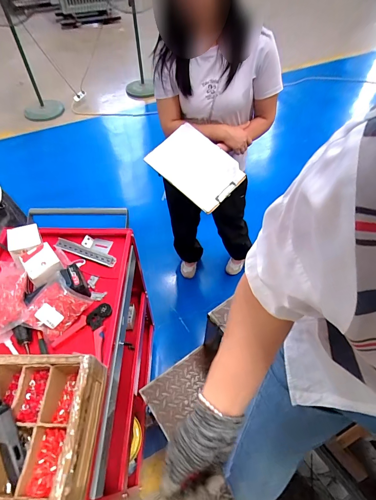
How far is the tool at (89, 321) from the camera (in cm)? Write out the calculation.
Edge pixels: (109, 304), (95, 355)
True size across the line of sight ~ 14.6 cm
Size in the image = sqrt((109 - 95)**2 + (355 - 304)**2) = 53 px
Focal length ~ 290 px
Depth = focal length * true size / size in the image = 290 * 14.6 / 53 = 79.9 cm
